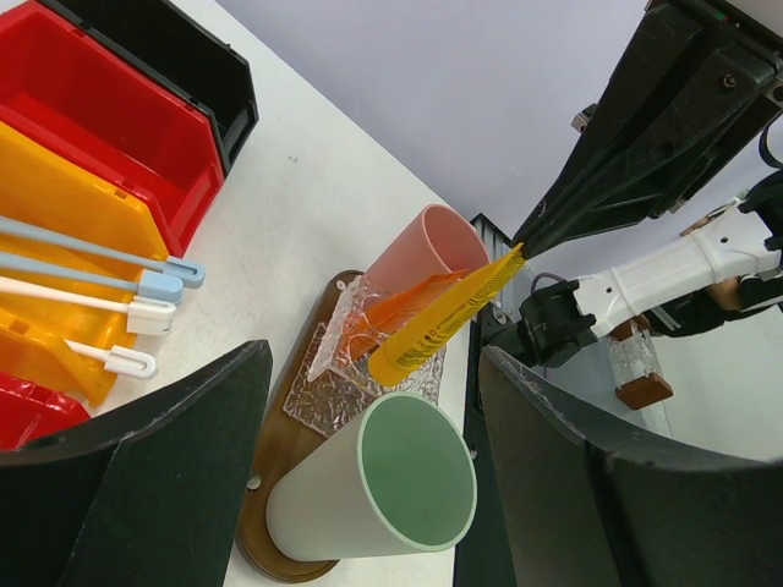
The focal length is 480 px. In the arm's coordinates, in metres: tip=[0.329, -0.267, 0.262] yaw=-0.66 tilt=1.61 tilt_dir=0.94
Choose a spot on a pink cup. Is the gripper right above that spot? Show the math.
Pink cup: pixel (455, 247)
Going straight down, the gripper lands at: (131, 530)
Gap right in the image ≈ 0.173 m
Gap up in the image ≈ 0.263 m
Image right, in the arm's axes = (cos(yaw), sin(yaw)) = (cos(-0.66), sin(-0.66)) = (0.790, -0.613)
Image up, in the arm's axes = (-sin(yaw), cos(yaw)) = (0.613, 0.790)
Move = gap right × image right + gap up × image up = 0.173 × (0.790, -0.613) + 0.263 × (0.613, 0.790) = (0.298, 0.102) m
Goal = tip + move = (0.329, -0.267) + (0.298, 0.102) = (0.627, -0.165) m
Length of the move = √(0.298² + 0.102²) = 0.315 m
Lined up (within 0.02 m)? 0.315 ≥ 0.02, so no
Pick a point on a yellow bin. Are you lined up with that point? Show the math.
Yellow bin: pixel (50, 195)
Going straight down, the gripper lands at: (131, 530)
Gap right in the image ≈ -0.130 m
Gap up in the image ≈ 0.169 m
Image right, in the arm's axes = (cos(yaw), sin(yaw)) = (cos(-0.66), sin(-0.66)) = (0.790, -0.613)
Image up, in the arm's axes = (-sin(yaw), cos(yaw)) = (0.613, 0.790)
Move = gap right × image right + gap up × image up = -0.130 × (0.790, -0.613) + 0.169 × (0.613, 0.790) = (0.001, 0.213) m
Goal = tip + move = (0.329, -0.267) + (0.001, 0.213) = (0.330, -0.054) m
Length of the move = √(0.001² + 0.213²) = 0.213 m
Lined up (within 0.02 m)? 0.213 ≥ 0.02, so no
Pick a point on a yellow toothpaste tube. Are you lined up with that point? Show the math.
Yellow toothpaste tube: pixel (420, 339)
Going straight down, the gripper lands at: (131, 530)
Gap right in the image ≈ 0.089 m
Gap up in the image ≈ 0.091 m
Image right, in the arm's axes = (cos(yaw), sin(yaw)) = (cos(-0.66), sin(-0.66)) = (0.790, -0.613)
Image up, in the arm's axes = (-sin(yaw), cos(yaw)) = (0.613, 0.790)
Move = gap right × image right + gap up × image up = 0.089 × (0.790, -0.613) + 0.091 × (0.613, 0.790) = (0.126, 0.017) m
Goal = tip + move = (0.329, -0.267) + (0.126, 0.017) = (0.455, -0.250) m
Length of the move = √(0.126² + 0.017²) = 0.127 m
Lined up (within 0.02 m)? 0.127 ≥ 0.02, so no
